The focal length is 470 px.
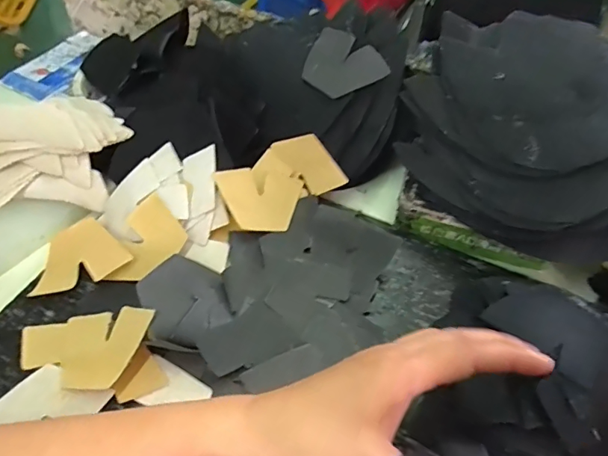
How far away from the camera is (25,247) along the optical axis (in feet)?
1.379

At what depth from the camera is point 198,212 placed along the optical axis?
0.402 metres

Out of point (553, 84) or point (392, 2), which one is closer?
point (553, 84)

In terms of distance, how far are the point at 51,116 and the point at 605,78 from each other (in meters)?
0.484

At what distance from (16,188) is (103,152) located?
0.081m

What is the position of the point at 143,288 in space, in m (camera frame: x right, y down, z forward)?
(-0.117, 0.044, 0.340)

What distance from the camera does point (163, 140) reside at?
43.8 centimetres

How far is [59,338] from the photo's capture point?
0.350 meters

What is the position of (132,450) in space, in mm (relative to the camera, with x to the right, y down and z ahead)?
(-77, 100, 209)

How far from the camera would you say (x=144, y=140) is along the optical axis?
1.476 feet

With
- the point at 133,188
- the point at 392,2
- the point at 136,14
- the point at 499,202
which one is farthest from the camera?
the point at 392,2

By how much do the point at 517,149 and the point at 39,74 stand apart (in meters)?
0.555

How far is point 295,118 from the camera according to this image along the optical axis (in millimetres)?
439

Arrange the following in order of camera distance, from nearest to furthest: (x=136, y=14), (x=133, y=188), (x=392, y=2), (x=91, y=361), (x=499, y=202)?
(x=91, y=361), (x=499, y=202), (x=133, y=188), (x=136, y=14), (x=392, y=2)

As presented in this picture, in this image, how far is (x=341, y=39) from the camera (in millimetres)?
432

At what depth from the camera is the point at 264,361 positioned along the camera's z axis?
335 mm

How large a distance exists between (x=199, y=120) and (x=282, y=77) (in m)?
0.090

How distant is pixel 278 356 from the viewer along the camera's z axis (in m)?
0.337

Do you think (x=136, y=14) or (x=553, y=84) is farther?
(x=136, y=14)

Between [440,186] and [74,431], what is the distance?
1.048 ft

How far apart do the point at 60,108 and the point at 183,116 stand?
0.403 feet

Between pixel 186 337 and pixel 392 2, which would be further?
pixel 392 2

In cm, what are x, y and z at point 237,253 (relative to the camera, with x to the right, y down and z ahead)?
(-5.6, 2.2, 39.2)
